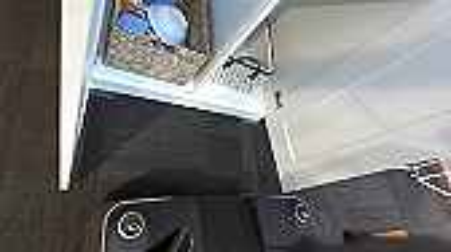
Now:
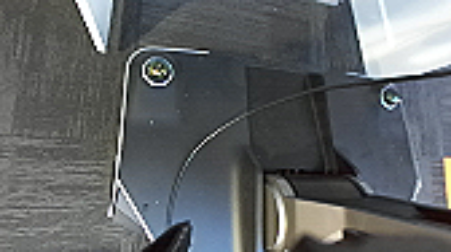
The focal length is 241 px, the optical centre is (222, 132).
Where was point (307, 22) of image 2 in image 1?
[237, 140]
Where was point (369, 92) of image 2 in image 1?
[287, 210]
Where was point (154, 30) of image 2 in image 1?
[112, 157]
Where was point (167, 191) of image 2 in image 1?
out of view
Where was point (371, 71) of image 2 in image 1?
[287, 181]
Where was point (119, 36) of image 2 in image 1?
[79, 167]
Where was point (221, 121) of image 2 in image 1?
out of view
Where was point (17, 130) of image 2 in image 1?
out of view
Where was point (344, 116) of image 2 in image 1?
[274, 233]
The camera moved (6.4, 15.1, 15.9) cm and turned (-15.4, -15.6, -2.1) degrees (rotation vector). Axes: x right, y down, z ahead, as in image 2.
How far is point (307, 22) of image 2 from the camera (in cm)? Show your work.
Same point in image 1: (237, 140)
Lens distortion: small
With the camera's turn undone = (237, 140) rotated by (15.4, 15.6, 2.1) degrees = (309, 74)
Disparity in y = 74 - 22 = 52 px
Pixels from centre = 74 - 132 = -58 px
Depth = (focal length · move down - pixels from centre · move ahead) / disparity = (241 · 15.1 - (-58) · 15.9) / 52 = (3639.1 - (-922.2)) / 52 = 4561.3 / 52 = 87.7 cm
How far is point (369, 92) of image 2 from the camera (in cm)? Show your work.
Same point in image 1: (287, 210)
Lens distortion: small
With the camera's turn undone = (287, 210) rotated by (15.4, 15.6, 2.1) degrees = (357, 151)
Disparity in y = 151 - 92 = 59 px
Pixels from centre = 151 - 132 = 19 px
Depth = (focal length · move down - pixels from centre · move ahead) / disparity = (241 · 15.1 - 19 · 15.9) / 59 = (3639.1 - 302.1) / 59 = 3337 / 59 = 56.6 cm
